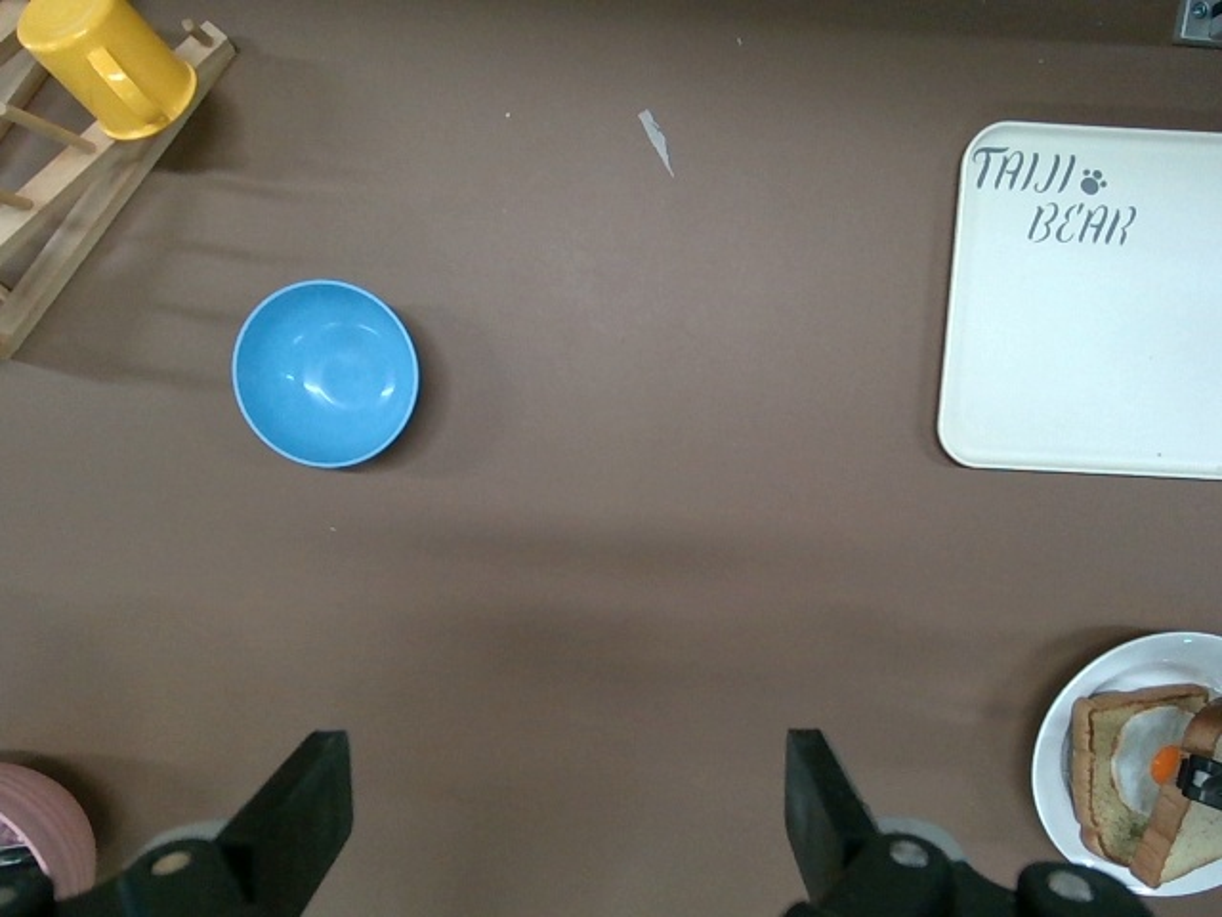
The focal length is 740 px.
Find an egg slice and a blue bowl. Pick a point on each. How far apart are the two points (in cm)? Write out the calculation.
Egg slice: at (1152, 730), depth: about 57.4 cm
Blue bowl: at (325, 354), depth: about 56.5 cm
Difference across the image: about 70.6 cm
Depth difference = 57.4 - 56.5 = 0.9 cm
Distance = sqrt(difference across the image^2 + depth difference^2) = sqrt(70.6^2 + 0.9^2) = 70.6 cm
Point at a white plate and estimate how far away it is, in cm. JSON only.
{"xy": [1177, 658], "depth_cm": 58.5}
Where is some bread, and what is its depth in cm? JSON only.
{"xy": [1114, 830], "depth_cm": 57.8}
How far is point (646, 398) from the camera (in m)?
0.585
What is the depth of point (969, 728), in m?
0.612
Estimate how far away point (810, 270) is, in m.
0.574
